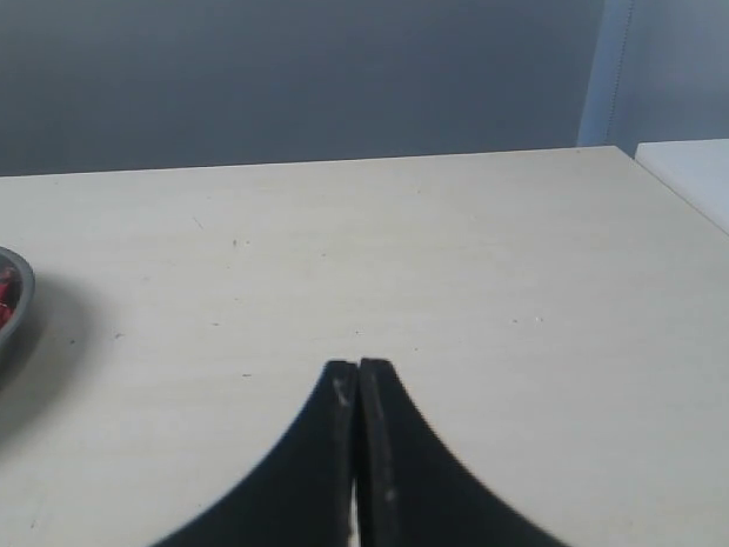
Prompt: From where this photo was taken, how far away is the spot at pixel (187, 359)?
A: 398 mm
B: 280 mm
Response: A

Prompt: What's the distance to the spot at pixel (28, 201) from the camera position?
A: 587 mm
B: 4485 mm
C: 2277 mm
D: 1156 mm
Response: A

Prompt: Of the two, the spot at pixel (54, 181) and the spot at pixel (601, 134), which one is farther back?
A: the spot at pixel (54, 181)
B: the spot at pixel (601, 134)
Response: B

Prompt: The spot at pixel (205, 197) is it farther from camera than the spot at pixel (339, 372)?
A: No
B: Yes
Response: B

